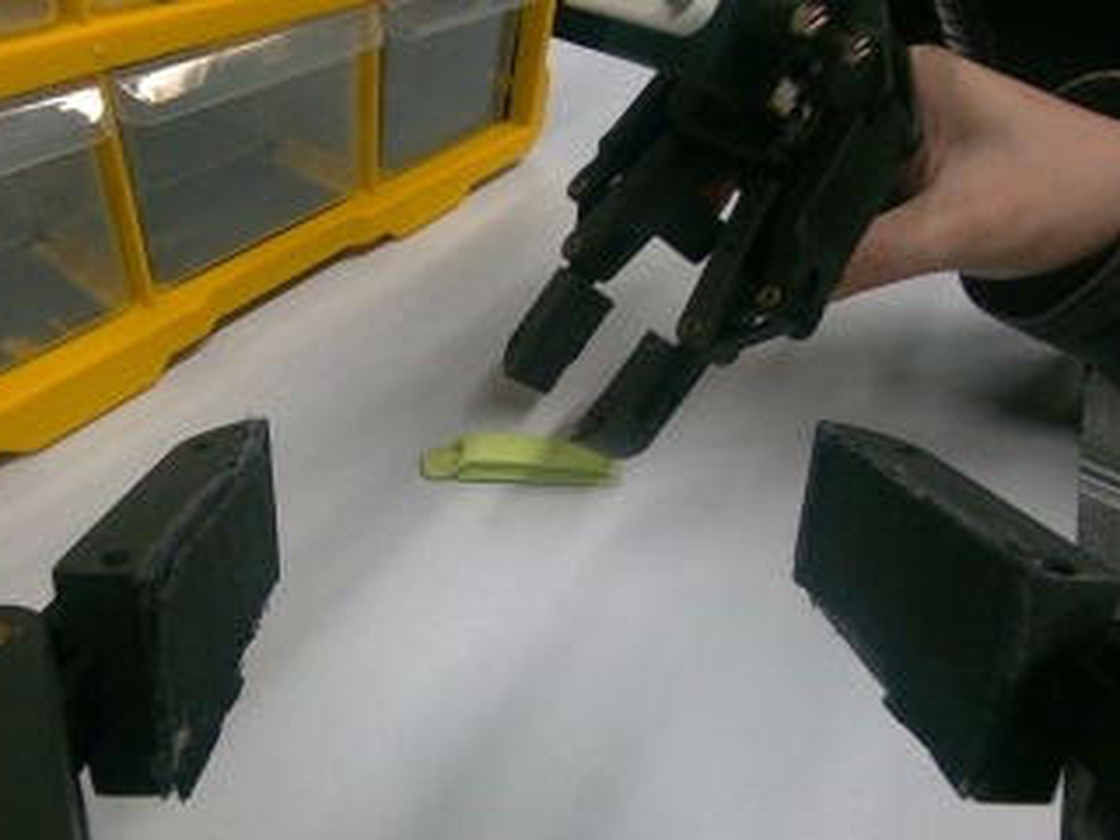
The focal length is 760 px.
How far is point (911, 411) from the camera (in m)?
0.319
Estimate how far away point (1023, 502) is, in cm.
28.7
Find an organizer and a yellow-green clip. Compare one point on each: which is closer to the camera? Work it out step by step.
Organizer: at (15, 211), depth ≈ 22.5 cm
Yellow-green clip: at (519, 460), depth ≈ 26.1 cm
Compare the depths: 22.5 < 26.1
Closer: organizer
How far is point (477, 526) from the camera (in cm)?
25.2
